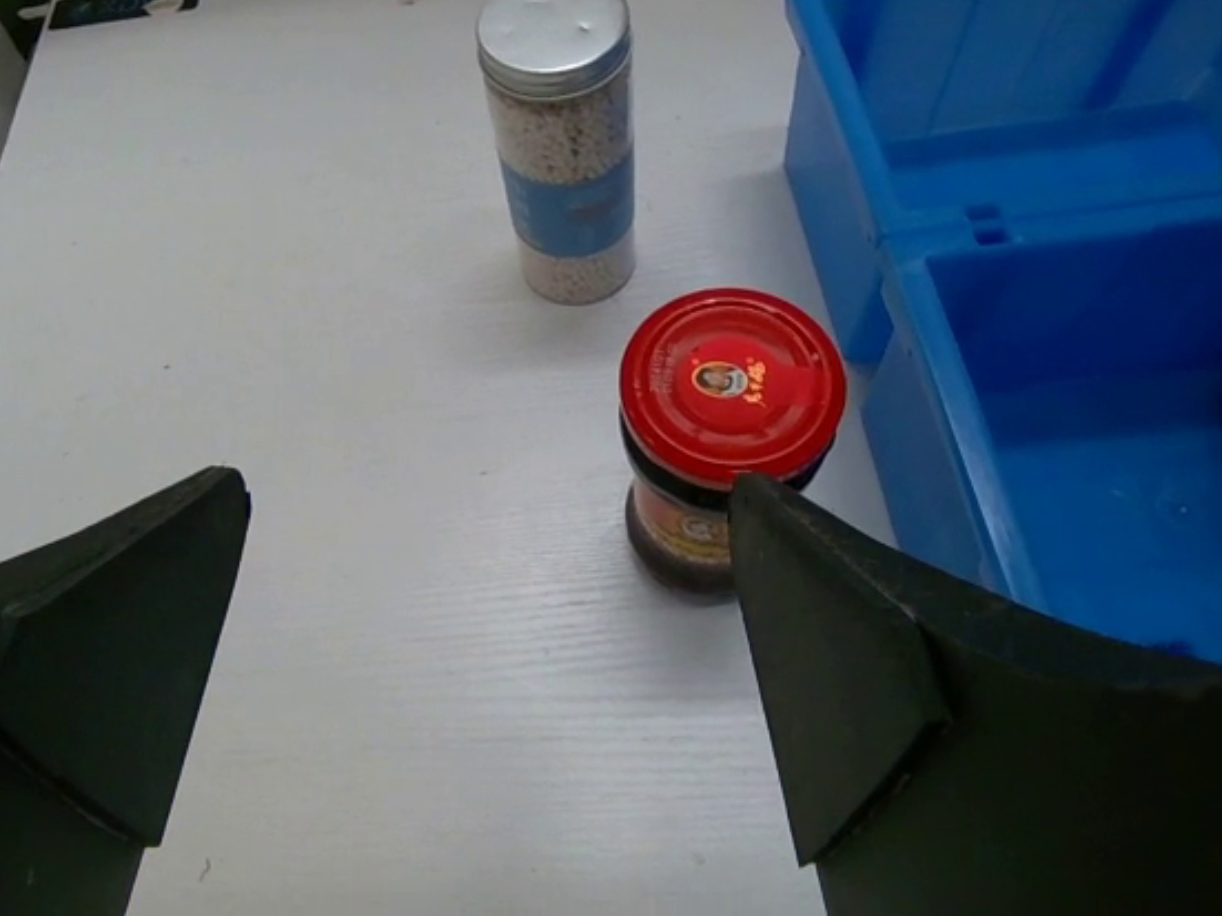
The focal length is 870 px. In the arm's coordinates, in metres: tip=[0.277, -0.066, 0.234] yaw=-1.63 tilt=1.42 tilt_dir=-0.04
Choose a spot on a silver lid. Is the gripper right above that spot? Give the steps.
Silver lid: at (553, 38)
Spot straight below the gripper: (556, 723)
Offset right in the image ≈ 0.011 m
Offset up in the image ≈ 0.210 m
Image right, in the arm's axes = (cos(yaw), sin(yaw)) = (cos(-1.63), sin(-1.63)) = (-0.059, -0.998)
Image up, in the arm's axes = (-sin(yaw), cos(yaw)) = (0.998, -0.059)
Move = offset right × image right + offset up × image up = 0.011 × (-0.059, -0.998) + 0.210 × (0.998, -0.059) = (0.209, -0.023) m
Target = tip + move = (0.277, -0.066) + (0.209, -0.023) = (0.486, -0.089) m
Distance to move = √(0.209² + (-0.023)²) = 0.210 m
Lined up (within 0.02 m)? 0.210 ≥ 0.02, so no
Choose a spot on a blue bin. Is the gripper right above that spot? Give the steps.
Blue bin: at (996, 83)
Spot straight below the gripper: (556, 723)
Offset right in the image ≈ 0.224 m
Offset up in the image ≈ 0.288 m
Image right, in the arm's axes = (cos(yaw), sin(yaw)) = (cos(-1.63), sin(-1.63)) = (-0.059, -0.998)
Image up, in the arm's axes = (-sin(yaw), cos(yaw)) = (0.998, -0.059)
Move = offset right × image right + offset up × image up = 0.224 × (-0.059, -0.998) + 0.288 × (0.998, -0.059) = (0.274, -0.241) m
Target = tip + move = (0.277, -0.066) + (0.274, -0.241) = (0.551, -0.307) m
Distance to move = √(0.274² + (-0.241)²) = 0.365 m
Lined up (within 0.02 m)? 0.365 ≥ 0.02, so no
